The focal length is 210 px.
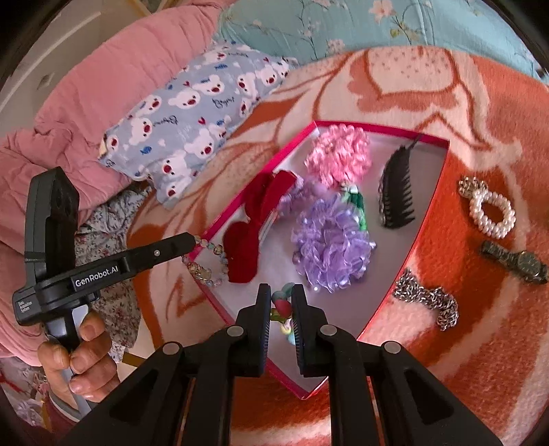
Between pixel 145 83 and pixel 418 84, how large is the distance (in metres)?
0.658

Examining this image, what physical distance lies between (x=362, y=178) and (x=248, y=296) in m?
0.179

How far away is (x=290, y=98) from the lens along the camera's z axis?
0.442 metres

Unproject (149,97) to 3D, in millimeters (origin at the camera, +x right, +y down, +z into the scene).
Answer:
(-322, -343, 370)

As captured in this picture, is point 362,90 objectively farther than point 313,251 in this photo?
Yes

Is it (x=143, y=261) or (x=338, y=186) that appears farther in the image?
(x=338, y=186)

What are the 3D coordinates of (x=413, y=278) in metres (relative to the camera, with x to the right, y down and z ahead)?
(0.116, 0.037, 0.153)

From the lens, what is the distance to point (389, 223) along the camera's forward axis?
17.7 cm

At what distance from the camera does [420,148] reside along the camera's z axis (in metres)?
0.200

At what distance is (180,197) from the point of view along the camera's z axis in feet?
1.433

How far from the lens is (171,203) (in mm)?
437

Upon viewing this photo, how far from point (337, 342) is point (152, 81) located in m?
0.688

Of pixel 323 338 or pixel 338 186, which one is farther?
pixel 338 186

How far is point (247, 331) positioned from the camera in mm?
80

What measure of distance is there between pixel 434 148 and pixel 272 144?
28.0 cm

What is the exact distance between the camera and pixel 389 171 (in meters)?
0.195

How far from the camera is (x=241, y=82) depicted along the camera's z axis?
437mm
